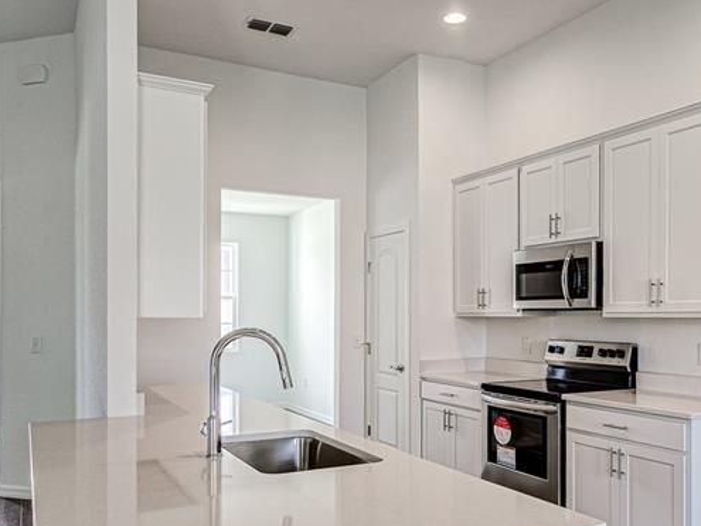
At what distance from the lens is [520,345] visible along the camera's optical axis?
15.9 feet

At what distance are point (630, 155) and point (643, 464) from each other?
5.42ft

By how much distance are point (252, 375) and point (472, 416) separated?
435 centimetres

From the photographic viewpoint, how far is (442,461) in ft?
15.0

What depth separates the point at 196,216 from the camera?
12.1 feet

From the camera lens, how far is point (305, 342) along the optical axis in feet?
25.9

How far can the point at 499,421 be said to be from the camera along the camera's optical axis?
401 centimetres

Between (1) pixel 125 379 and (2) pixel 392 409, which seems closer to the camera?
(1) pixel 125 379

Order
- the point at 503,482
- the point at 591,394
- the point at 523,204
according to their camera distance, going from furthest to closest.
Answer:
the point at 523,204 > the point at 591,394 > the point at 503,482

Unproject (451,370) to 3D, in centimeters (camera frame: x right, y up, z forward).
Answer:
(77, -82, 509)

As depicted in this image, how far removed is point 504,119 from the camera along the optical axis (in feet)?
16.9

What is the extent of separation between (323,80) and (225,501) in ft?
15.6

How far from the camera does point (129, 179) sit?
10.0ft

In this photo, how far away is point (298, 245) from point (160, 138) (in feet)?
15.1

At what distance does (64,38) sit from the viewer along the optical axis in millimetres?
5289

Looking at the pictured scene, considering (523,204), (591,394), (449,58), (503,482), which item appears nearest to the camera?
(503,482)

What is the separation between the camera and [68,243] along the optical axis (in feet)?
17.1

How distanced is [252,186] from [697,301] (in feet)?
11.2

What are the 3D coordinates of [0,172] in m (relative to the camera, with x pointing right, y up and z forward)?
(-2.51, 0.63, 5.25)

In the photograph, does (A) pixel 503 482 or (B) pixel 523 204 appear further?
(B) pixel 523 204

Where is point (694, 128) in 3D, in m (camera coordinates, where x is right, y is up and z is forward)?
(1.70, 0.66, 3.31)

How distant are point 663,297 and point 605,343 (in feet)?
2.33
